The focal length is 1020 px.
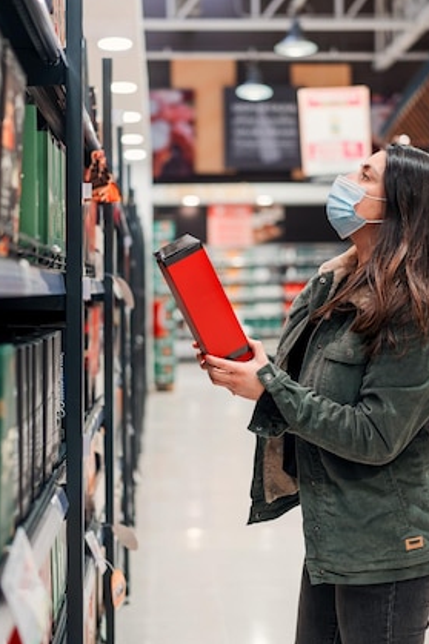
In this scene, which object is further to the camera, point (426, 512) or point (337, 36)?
point (337, 36)

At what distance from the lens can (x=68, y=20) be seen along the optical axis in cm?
214

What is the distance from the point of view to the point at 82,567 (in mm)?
2137

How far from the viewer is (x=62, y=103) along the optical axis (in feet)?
8.30

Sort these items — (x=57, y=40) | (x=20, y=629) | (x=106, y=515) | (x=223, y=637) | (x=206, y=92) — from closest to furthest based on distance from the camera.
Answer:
1. (x=20, y=629)
2. (x=57, y=40)
3. (x=106, y=515)
4. (x=223, y=637)
5. (x=206, y=92)

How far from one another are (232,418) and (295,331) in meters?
9.08

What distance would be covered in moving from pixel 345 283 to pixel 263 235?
17297mm

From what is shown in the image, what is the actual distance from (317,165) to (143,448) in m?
5.72

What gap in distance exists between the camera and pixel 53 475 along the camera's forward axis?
6.50 feet

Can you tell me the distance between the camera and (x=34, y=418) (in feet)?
5.63

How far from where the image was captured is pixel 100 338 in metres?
3.56

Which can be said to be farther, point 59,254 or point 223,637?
point 223,637

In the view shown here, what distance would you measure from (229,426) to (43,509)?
893 cm

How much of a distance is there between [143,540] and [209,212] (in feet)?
45.7

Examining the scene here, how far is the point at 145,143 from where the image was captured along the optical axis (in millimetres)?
9785

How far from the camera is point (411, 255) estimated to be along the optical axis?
2.02 m

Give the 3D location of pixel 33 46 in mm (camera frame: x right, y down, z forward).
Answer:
(-344, -522, 1946)

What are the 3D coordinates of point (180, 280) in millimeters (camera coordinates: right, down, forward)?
(-67, -82, 2036)

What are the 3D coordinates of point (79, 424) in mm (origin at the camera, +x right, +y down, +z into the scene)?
(-275, 210, 2087)

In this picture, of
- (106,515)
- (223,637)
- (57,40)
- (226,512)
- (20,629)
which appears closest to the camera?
(20,629)

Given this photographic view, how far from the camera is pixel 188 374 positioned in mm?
17977

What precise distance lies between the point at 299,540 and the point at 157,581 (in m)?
1.10

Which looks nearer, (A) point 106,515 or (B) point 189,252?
(B) point 189,252
